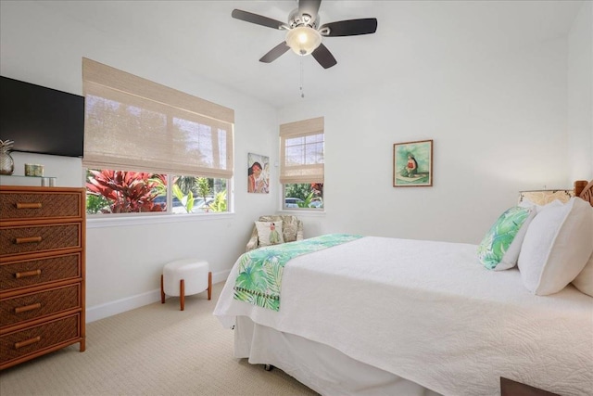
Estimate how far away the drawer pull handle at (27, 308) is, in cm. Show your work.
Opposite edges: (14, 311), (41, 305)
Actual size ≈ 18.5 cm
Apparent size = √((41 − 14)² + (311 − 305)²) = 28 px
Focal length ≈ 260 px
Distance = focal length × actual size ÷ apparent size = 260 × 18.5 ÷ 28 = 171.8 cm
